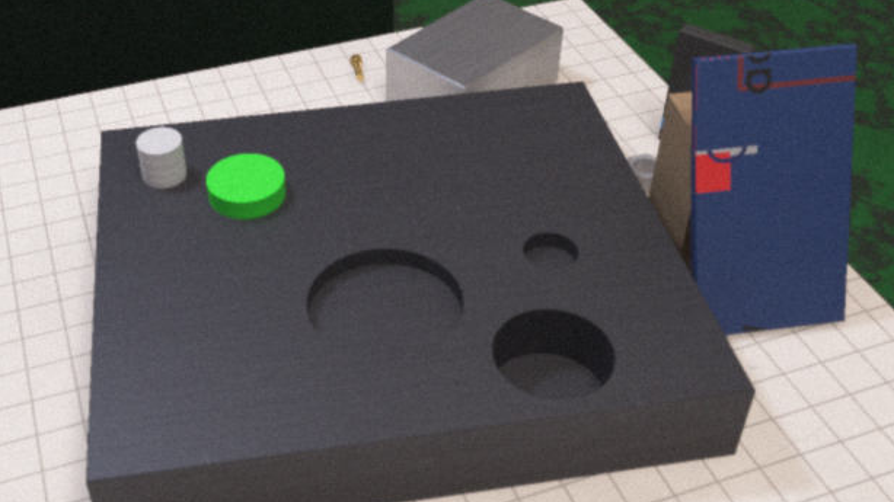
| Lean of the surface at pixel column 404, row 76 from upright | 0 deg |
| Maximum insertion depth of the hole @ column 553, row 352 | 0.02 metres |
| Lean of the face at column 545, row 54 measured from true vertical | 0 deg |
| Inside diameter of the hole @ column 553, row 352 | 0.04 metres |
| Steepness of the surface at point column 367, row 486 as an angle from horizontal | 90 deg |
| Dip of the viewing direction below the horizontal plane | 42 deg |
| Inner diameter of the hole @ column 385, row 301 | 0.05 metres |
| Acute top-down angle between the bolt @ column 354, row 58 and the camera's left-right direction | 79 deg |
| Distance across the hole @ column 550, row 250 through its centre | 0.02 metres |
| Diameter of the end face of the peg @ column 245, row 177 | 0.03 metres |
